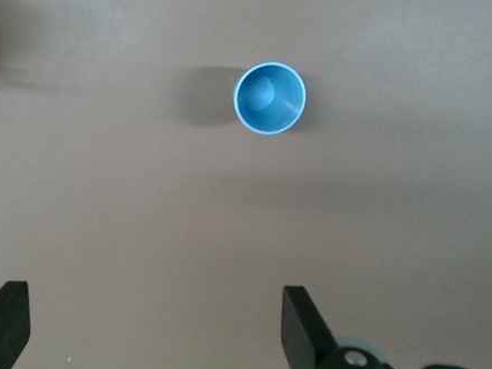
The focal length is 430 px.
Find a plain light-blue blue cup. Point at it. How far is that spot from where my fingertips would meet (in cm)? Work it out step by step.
Where the fingertips would meet: pixel (156, 309), depth ≈ 16.4 cm
Plain light-blue blue cup: pixel (270, 92), depth ≈ 57.2 cm
Forward = object depth - fingertip depth = 57.2 - 16.4 = 40.8 cm
Right of the fingertips ≈ 12.6 cm
Down from the fingertips ≈ -13.4 cm
Straight-line distance = √(forward² + right² + down²) = √(40.8² + 12.6² + (-13.4)²) = 44.8 cm
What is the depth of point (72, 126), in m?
0.591
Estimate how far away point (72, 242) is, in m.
0.624
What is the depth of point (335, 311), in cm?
63.8
